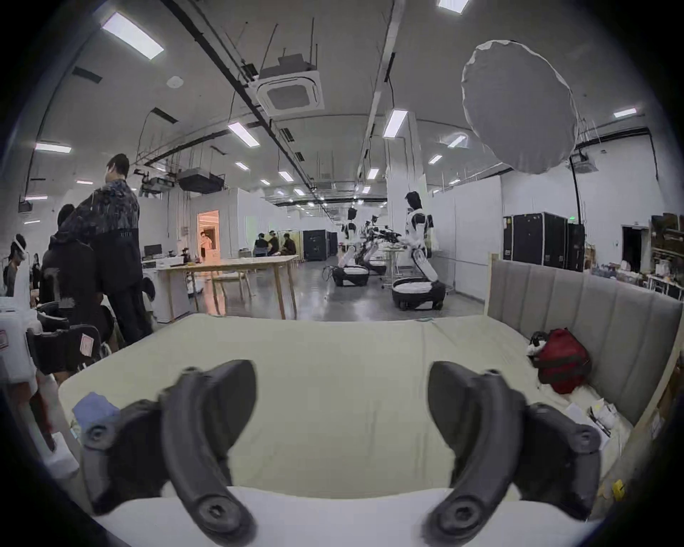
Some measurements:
How much more distant than point (382, 307) is point (300, 194)? -> 17.3ft
How much more distant than point (311, 343) is point (354, 286)? -> 10.4ft
How much more distant than point (384, 231) is point (389, 261)? -> 7.1ft
What's the camera depth reading for point (349, 256)? -> 13.1ft
Please determine how far apart point (382, 307) and point (300, 194) are. -> 22.6ft
Tell me the distance between point (354, 286) and point (389, 261). -> 3.6ft
